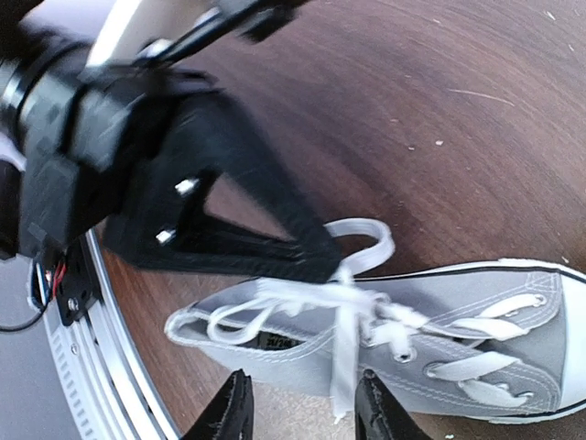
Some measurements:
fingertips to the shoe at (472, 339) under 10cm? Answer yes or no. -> yes
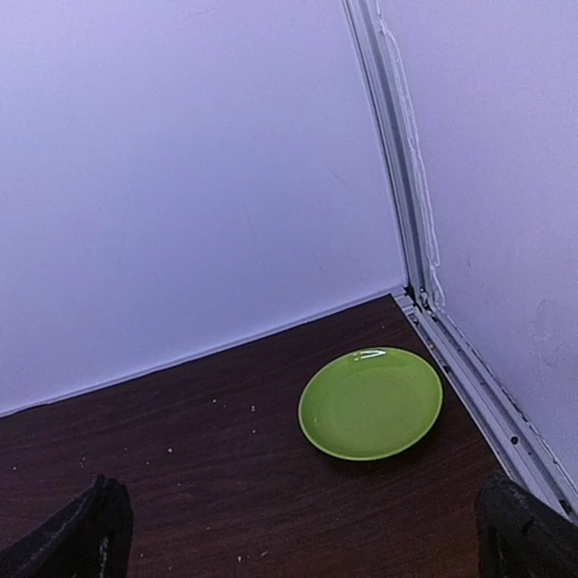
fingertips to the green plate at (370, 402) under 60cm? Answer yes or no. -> yes
